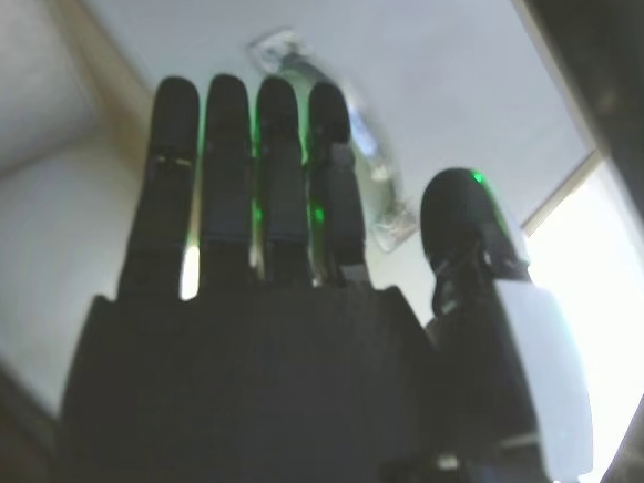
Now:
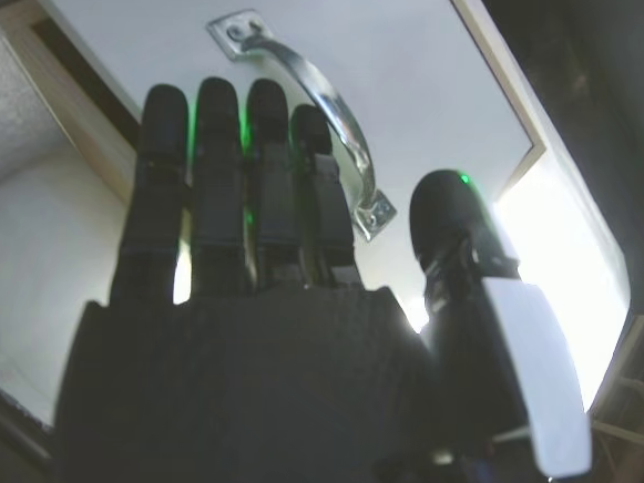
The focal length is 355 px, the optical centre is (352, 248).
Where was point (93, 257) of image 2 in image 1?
[120, 247]
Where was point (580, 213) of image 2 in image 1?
[621, 227]
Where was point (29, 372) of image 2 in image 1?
[48, 363]
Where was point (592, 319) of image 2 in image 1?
[629, 340]
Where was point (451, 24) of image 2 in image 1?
[514, 17]
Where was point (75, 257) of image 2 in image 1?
[102, 246]
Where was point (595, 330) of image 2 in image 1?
[631, 351]
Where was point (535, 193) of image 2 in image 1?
[577, 203]
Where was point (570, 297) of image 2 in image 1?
[607, 315]
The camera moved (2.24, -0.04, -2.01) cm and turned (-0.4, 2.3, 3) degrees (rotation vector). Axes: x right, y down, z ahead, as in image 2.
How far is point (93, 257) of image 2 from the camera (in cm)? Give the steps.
Match in image 1: (120, 247)
Lens distortion: too large to triangulate
Depth by eye ~ 33.1 cm
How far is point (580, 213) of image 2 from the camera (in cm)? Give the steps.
Match in image 1: (621, 227)
Lens distortion: too large to triangulate
Depth by eye ~ 59.6 cm
